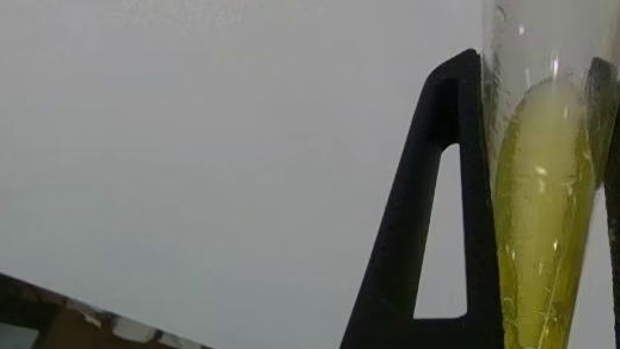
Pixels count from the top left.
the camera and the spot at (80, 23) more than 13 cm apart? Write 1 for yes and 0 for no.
1
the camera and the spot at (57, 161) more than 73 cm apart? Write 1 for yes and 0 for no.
0
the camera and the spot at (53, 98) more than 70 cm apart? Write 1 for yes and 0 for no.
0
